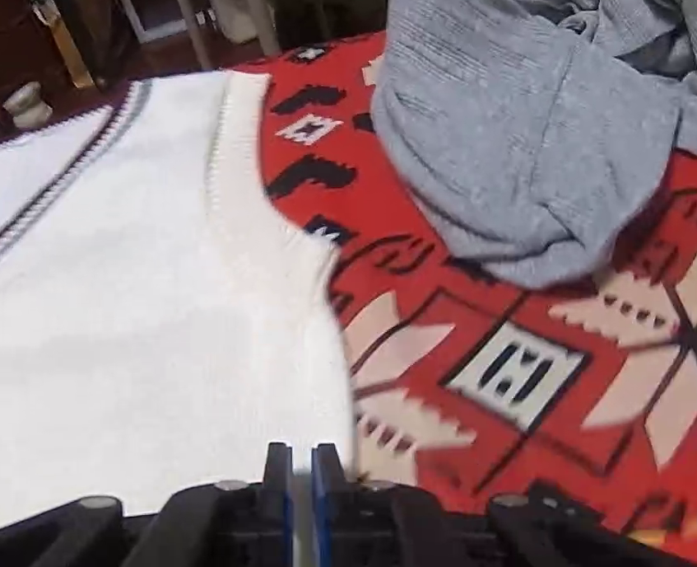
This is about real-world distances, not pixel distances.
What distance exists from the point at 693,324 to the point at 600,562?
147 mm

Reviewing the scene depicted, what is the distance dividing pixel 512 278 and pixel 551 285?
0.015m

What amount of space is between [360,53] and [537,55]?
13.5 cm

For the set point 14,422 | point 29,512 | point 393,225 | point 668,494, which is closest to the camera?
point 668,494

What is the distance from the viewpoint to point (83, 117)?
1.235 feet

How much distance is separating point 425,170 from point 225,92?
0.163 meters

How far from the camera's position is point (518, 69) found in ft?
0.818

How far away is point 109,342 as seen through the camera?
0.741 feet

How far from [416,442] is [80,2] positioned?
1.620 meters

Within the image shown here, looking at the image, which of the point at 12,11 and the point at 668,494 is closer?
the point at 668,494

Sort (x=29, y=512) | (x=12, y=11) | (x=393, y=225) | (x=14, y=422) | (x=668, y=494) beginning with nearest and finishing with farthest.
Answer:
(x=668, y=494), (x=29, y=512), (x=14, y=422), (x=393, y=225), (x=12, y=11)

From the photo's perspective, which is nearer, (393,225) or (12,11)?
(393,225)

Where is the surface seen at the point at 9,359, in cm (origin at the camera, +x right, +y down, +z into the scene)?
(-14.5, 3.2, 23.2)

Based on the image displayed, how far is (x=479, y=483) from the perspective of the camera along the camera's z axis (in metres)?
0.167

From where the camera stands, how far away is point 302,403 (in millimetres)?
192

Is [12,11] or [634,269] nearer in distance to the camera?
[634,269]

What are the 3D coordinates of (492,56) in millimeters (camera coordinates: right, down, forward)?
(65, -101, 255)

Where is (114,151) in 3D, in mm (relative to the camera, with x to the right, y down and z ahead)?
(-133, -77, 328)

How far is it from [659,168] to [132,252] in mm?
224

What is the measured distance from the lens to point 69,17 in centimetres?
136.1

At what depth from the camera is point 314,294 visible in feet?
0.723

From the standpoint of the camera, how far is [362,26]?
1436 millimetres

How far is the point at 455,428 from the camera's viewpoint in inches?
7.12
